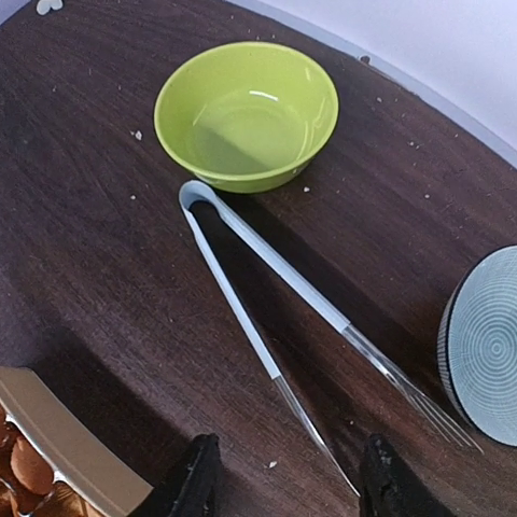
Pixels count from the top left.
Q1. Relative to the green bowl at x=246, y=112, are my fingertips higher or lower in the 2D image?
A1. Lower

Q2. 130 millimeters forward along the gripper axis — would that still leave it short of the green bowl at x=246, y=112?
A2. Yes

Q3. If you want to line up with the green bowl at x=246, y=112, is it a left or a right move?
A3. left

